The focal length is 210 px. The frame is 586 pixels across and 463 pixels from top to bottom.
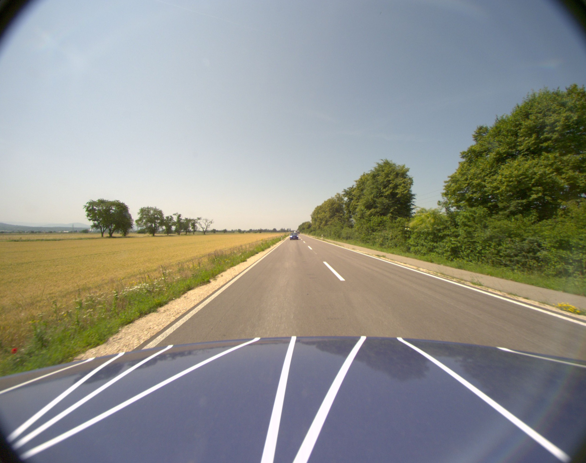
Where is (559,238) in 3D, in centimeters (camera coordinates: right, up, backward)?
(966, -16, -748)

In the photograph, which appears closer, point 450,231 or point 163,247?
point 450,231

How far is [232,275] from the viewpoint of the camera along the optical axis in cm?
867

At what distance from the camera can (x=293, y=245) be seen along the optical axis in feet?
82.1

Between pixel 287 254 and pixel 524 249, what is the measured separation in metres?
12.2

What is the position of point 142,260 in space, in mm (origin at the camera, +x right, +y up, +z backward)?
(-11978, -2127, -16208)

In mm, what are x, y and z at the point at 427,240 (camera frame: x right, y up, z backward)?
(9465, -460, -14653)

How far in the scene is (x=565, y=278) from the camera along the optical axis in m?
7.12

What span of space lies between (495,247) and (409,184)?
21.4 metres

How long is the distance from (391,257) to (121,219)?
96384mm

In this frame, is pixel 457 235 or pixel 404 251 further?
pixel 404 251

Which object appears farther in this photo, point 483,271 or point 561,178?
point 561,178

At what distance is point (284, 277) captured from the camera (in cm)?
773

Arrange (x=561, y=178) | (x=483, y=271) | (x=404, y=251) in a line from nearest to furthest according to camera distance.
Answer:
(x=483, y=271) → (x=561, y=178) → (x=404, y=251)

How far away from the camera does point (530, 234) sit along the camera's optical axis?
28.0 ft

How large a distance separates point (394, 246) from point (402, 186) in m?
10.9

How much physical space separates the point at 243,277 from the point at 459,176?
1488 centimetres

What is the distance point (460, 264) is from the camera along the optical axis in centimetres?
1027

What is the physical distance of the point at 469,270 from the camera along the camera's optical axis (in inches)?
397

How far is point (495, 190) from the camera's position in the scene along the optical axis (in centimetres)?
1094

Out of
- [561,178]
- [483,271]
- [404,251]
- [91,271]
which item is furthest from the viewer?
[404,251]

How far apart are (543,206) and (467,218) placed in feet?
14.4

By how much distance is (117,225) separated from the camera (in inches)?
3060
